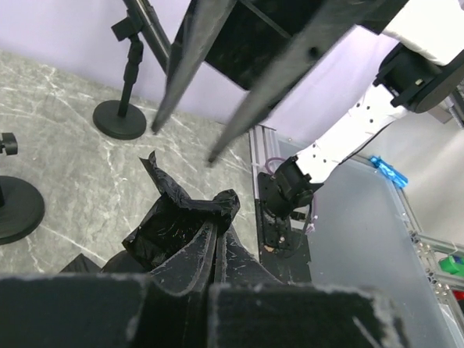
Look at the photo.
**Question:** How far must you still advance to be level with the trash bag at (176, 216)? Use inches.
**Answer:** about 0.5 in

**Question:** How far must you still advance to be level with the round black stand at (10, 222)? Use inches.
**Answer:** about 6.1 in

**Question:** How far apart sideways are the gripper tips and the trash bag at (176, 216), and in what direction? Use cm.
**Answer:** 2.4 cm left

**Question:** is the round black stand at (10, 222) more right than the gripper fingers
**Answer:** no

